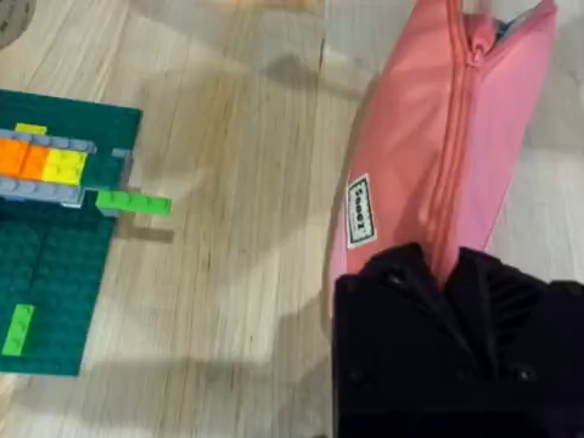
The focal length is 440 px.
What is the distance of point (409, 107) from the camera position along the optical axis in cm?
20.2

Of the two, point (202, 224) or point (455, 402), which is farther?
point (202, 224)

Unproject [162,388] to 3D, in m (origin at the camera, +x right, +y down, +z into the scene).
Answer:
(-0.066, 0.087, 0.232)

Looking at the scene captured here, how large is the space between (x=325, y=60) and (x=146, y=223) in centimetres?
17.1

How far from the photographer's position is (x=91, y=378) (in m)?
0.23

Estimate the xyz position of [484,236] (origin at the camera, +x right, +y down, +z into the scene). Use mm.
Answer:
(94, 9, 209)

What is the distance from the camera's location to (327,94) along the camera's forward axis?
313mm

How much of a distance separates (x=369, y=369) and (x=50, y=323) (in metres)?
0.18

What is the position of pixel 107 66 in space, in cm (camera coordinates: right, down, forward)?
(-12.0, -10.0, 30.0)

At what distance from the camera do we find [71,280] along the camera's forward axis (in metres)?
0.24

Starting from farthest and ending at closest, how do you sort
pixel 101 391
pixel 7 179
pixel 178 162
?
pixel 178 162 > pixel 101 391 > pixel 7 179

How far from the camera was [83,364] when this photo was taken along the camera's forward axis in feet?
0.76

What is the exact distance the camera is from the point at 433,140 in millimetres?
189

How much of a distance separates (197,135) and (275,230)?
80 mm

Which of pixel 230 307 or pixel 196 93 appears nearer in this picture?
pixel 230 307

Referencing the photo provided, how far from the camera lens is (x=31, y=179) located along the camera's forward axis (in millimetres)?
207

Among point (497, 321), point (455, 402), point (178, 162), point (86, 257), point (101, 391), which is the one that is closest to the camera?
point (455, 402)

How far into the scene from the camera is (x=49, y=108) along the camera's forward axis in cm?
28.0

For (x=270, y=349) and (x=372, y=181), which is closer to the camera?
(x=372, y=181)

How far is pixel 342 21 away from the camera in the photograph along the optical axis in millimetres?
339

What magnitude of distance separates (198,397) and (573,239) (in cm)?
26.1

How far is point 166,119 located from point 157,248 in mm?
86

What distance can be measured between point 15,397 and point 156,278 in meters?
0.08
